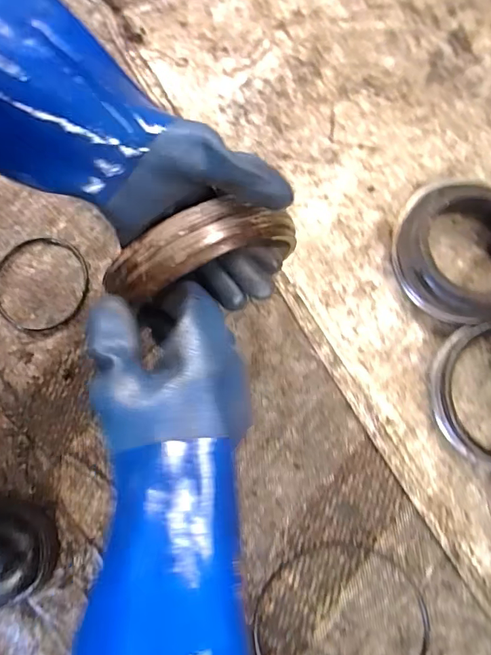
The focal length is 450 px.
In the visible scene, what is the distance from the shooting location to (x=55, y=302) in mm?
523

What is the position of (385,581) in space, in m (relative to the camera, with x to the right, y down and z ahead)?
(0.144, 0.259, 0.483)

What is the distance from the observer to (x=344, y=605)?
48.2cm

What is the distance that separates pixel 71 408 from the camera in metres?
0.506

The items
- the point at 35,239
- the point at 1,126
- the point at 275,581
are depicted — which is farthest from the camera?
the point at 35,239

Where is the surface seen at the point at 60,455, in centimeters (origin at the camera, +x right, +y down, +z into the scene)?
(-20.0, 13.7, 50.1)

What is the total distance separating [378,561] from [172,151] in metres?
0.451

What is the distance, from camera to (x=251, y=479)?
49.5 centimetres

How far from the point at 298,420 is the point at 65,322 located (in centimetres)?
28.6

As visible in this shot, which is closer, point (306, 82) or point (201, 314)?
point (201, 314)

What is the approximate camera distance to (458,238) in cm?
52.7

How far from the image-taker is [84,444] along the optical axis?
500 millimetres

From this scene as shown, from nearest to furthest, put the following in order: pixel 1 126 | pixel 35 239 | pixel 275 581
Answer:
1. pixel 1 126
2. pixel 275 581
3. pixel 35 239

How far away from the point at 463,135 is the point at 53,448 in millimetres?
600

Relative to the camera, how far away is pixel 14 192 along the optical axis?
0.540m

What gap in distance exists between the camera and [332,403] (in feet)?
1.654

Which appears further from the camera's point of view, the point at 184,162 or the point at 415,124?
the point at 415,124

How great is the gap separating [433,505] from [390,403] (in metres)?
0.109

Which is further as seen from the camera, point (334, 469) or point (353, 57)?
point (353, 57)

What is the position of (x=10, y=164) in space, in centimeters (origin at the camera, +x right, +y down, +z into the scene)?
(-14.0, -9.8, 26.4)

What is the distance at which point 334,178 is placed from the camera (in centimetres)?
53.7

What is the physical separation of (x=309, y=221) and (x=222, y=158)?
0.937 ft

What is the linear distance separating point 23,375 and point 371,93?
539 millimetres
